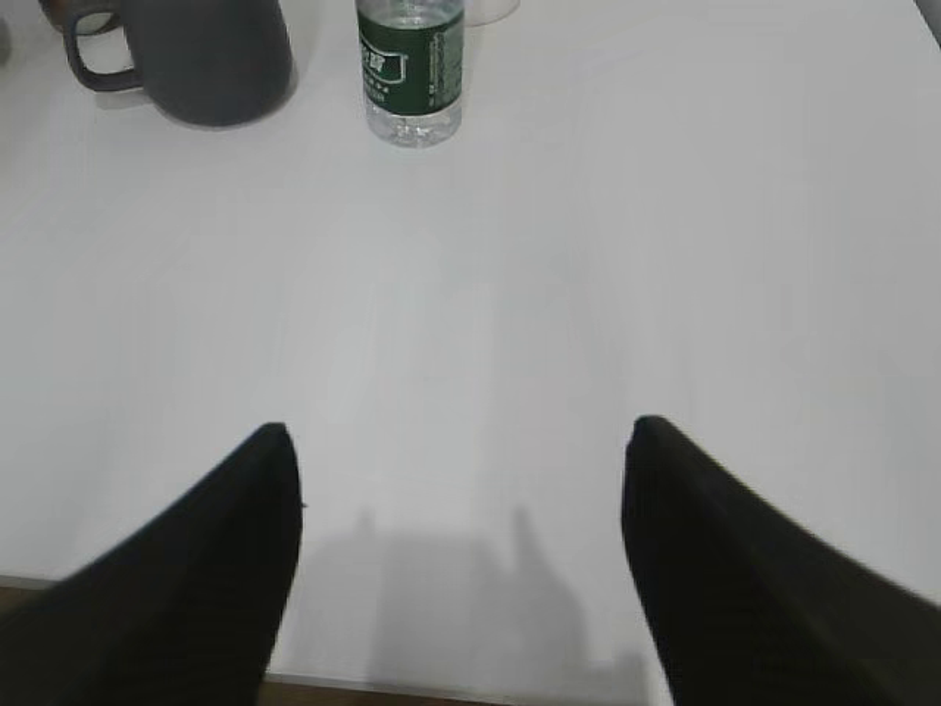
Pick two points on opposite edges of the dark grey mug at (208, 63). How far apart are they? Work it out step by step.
True size ≈ 12.1 cm
Endpoints: (69, 63), (291, 63)
Apparent size = 291 - 69 = 222 px
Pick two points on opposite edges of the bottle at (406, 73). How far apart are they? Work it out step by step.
True size ≈ 5.2 cm
Endpoints: (363, 73), (460, 73)
Apparent size = 460 - 363 = 97 px
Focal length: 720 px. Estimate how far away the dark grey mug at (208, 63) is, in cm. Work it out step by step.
Distance from the camera = focal length × true size / apparent size = 720 × 12.1 / 222 = 39.2 cm
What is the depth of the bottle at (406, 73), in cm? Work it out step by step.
Distance from the camera = focal length × true size / apparent size = 720 × 5.2 / 97 = 38.6 cm
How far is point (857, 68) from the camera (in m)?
0.471
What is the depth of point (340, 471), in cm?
30.0
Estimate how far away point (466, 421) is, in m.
0.316
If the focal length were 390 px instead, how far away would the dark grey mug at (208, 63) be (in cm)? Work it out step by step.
Distance from the camera = focal length × true size / apparent size = 390 × 12.1 / 222 = 21.3 cm
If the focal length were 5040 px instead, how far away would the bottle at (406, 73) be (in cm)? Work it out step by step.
Distance from the camera = focal length × true size / apparent size = 5040 × 5.2 / 97 = 270.2 cm
